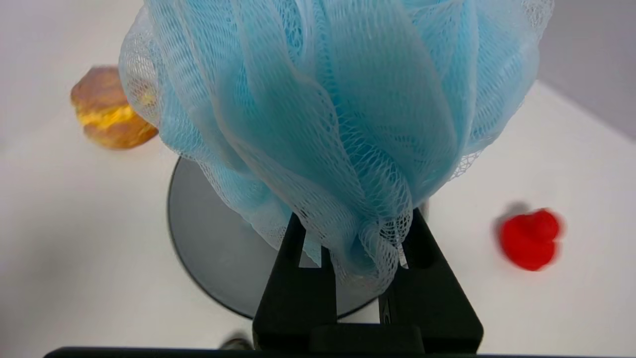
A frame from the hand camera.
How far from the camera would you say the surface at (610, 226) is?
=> 32.1 cm
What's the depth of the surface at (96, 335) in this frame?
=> 25.1 cm
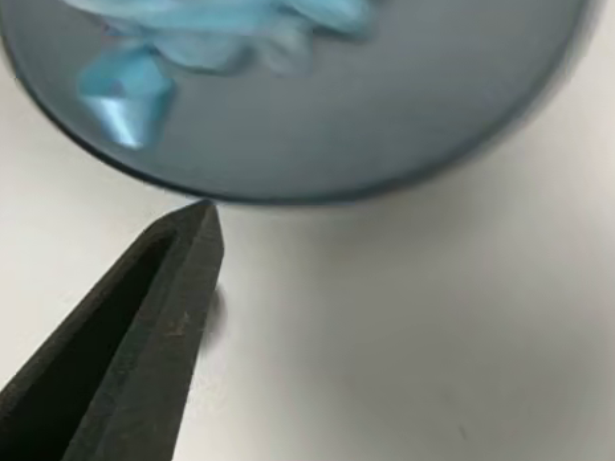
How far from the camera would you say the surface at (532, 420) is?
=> 27.4 cm
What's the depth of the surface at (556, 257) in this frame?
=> 30.1 cm
